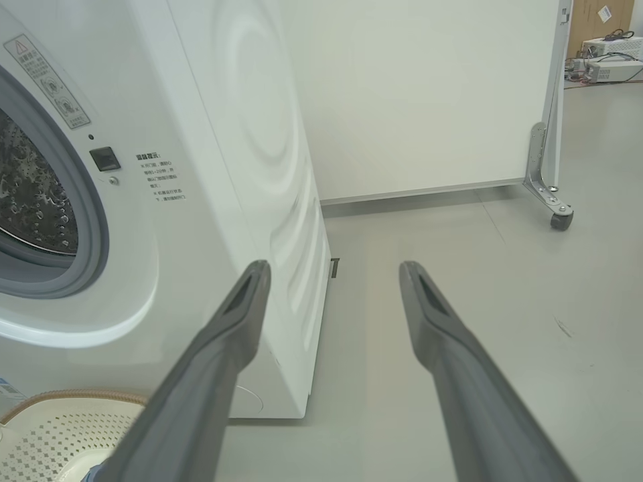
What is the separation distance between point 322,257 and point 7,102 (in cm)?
61.1

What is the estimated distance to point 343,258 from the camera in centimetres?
93.9

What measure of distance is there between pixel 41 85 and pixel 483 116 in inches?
36.69

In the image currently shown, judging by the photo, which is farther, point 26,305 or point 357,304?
point 357,304

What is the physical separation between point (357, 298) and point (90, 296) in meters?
0.535

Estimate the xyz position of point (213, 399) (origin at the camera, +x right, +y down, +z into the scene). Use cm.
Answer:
(-2.2, 3.3, 6.5)

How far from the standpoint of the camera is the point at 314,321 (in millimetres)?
648

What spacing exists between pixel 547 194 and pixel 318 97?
0.676 m

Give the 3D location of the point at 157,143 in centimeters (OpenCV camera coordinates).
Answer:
(-13.8, -8.1, 27.9)

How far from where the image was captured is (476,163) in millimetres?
967

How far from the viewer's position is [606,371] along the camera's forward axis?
1.651 ft

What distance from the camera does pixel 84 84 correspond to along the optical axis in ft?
0.866

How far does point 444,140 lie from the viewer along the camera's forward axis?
0.943 metres

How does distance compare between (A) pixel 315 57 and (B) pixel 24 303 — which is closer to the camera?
(B) pixel 24 303

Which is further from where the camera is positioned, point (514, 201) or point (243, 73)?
point (514, 201)

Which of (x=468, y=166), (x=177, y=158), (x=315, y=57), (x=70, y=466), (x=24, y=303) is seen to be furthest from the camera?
(x=468, y=166)

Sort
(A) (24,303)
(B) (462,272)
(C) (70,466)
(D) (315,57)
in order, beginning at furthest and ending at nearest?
(D) (315,57)
(B) (462,272)
(C) (70,466)
(A) (24,303)

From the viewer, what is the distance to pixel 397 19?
0.805 metres

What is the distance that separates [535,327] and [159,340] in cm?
64.5

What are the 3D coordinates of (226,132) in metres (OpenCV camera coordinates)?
(-0.098, -0.109, 0.344)

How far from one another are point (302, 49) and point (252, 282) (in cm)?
90.7

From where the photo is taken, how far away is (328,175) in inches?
40.71

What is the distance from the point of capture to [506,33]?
2.613 feet
